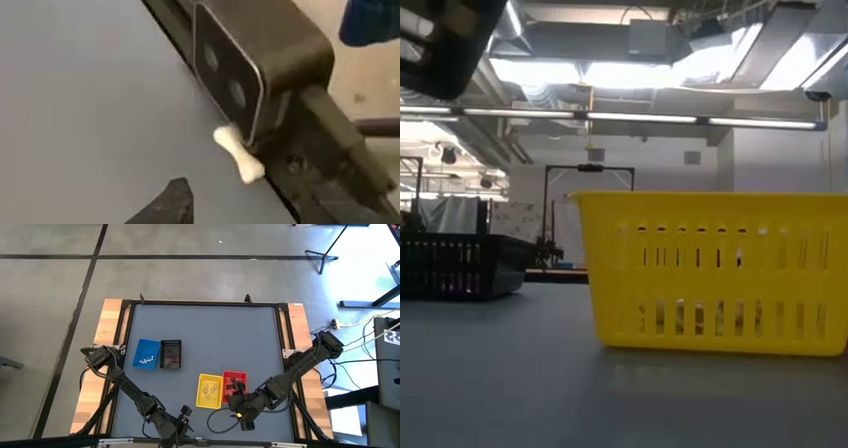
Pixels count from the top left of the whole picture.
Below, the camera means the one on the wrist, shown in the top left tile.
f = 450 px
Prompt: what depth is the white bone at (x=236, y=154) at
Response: The depth is 170 millimetres.

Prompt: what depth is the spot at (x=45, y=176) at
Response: The depth is 178 millimetres.

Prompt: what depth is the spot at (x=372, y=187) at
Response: The depth is 126 millimetres.

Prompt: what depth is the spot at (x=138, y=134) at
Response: The depth is 185 millimetres.

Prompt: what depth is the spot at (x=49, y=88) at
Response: The depth is 203 millimetres.

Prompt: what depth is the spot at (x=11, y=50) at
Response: The depth is 217 millimetres.

